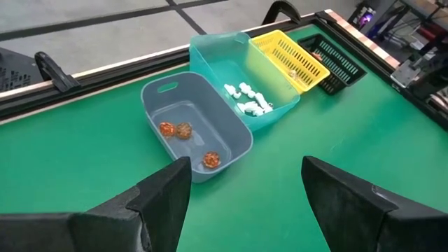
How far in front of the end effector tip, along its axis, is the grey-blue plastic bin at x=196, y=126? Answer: 24.7 centimetres.
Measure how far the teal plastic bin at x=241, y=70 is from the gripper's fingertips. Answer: Around 39.6 centimetres to the teal plastic bin at x=241, y=70.
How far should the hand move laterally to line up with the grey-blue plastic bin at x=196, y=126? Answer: About 5.9 centimetres to the left.
